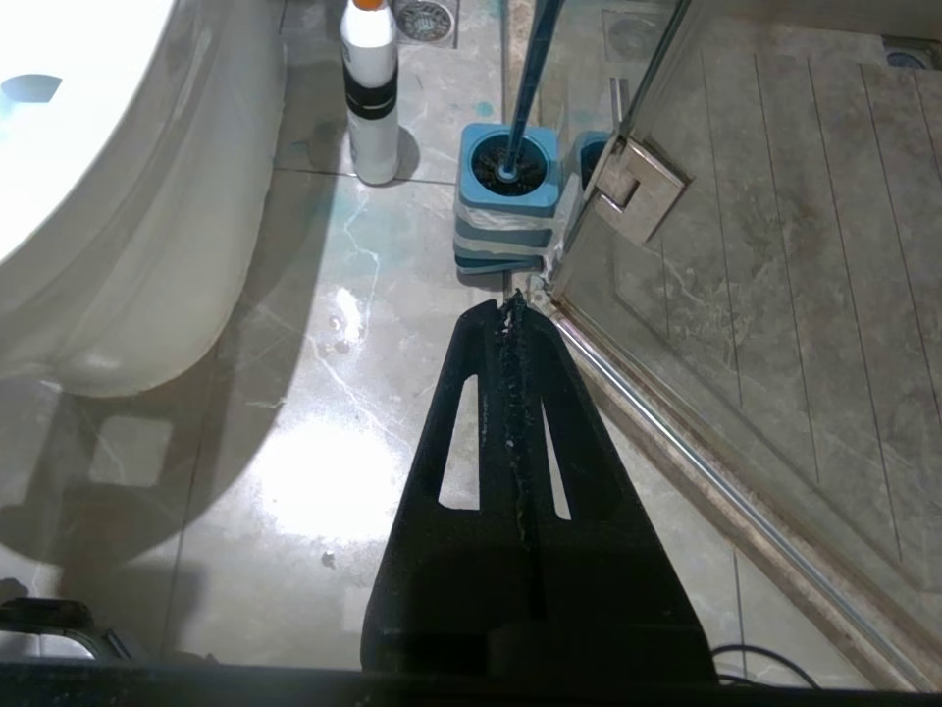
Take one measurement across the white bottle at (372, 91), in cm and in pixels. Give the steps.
Real span ≈ 5.4 cm
Edge pixels: (346, 93), (397, 91)
Apparent span = √((397 − 346)² + (93 − 91)²) = 51 px
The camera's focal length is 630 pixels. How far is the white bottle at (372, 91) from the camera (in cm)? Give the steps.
Distance = focal length × real span ÷ apparent span = 630 × 5.4 ÷ 51 = 66.7 cm
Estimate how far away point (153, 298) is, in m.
0.563
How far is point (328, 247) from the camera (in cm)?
78.5
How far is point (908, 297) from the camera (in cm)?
40.3
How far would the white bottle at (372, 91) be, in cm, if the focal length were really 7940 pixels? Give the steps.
Distance = focal length × real span ÷ apparent span = 7940 × 5.4 ÷ 51 = 840.7 cm
